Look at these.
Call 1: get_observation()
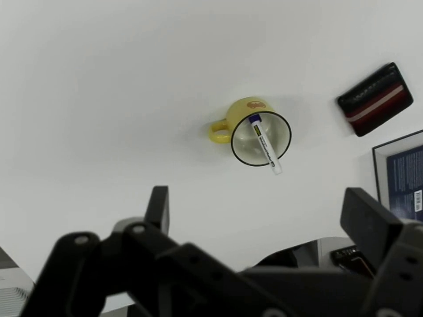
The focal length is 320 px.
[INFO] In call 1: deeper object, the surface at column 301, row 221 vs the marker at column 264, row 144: The surface at column 301, row 221.
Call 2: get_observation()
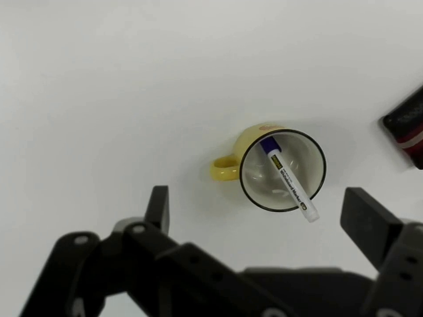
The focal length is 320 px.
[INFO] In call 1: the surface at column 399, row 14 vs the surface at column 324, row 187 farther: The surface at column 324, row 187.
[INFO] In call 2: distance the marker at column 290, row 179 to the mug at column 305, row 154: 4.5 centimeters.
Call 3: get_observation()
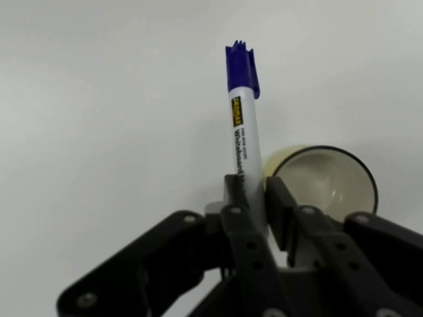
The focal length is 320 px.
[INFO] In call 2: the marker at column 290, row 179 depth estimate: 37.0 centimeters.
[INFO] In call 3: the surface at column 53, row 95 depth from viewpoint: 37.6 centimeters.
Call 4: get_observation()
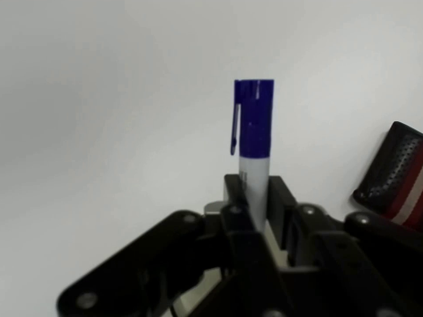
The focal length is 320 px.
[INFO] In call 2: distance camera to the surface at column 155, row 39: 39.2 centimeters.
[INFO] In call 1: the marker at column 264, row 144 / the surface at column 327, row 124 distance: 15.9 centimeters.
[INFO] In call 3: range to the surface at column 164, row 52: 36.4 centimeters.
